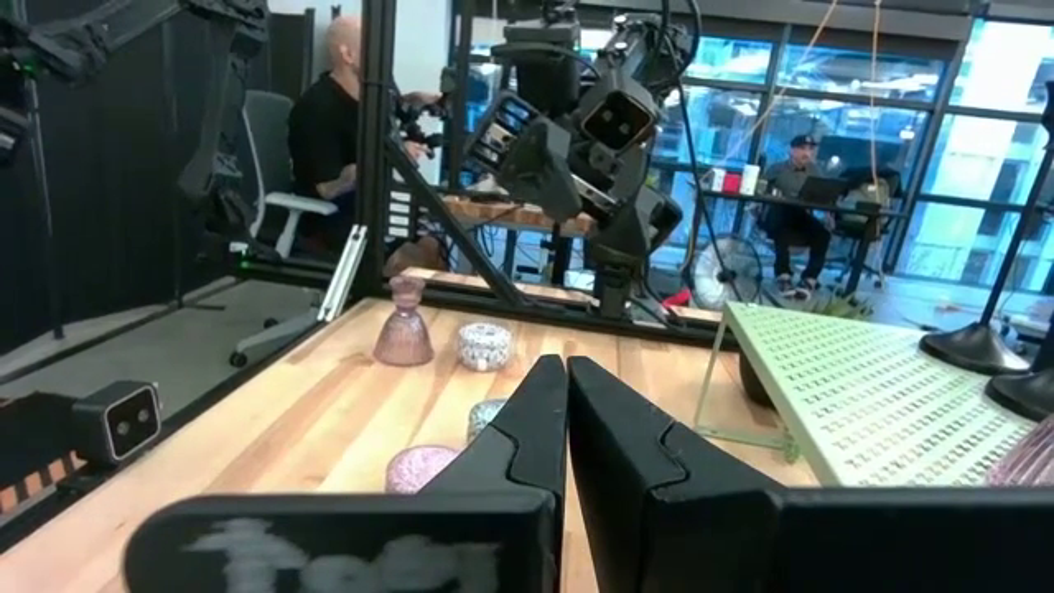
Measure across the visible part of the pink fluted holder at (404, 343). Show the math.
Physical size ~ 9.8 cm
Edges: (400, 365), (421, 281)
Size in pixels = sqrt((421 - 400)**2 + (365 - 281)**2) = 87 px
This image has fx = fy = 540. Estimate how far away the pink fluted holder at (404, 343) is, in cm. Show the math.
Distance = focal length * physical size / size in pixels = 540 * 9.8 / 87 = 60.8 cm
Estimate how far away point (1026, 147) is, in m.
3.86
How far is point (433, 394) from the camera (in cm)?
54.5
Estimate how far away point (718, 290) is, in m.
3.37
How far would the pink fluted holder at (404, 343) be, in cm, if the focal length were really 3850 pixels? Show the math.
Distance = focal length * physical size / size in pixels = 3850 * 9.8 / 87 = 433.7 cm
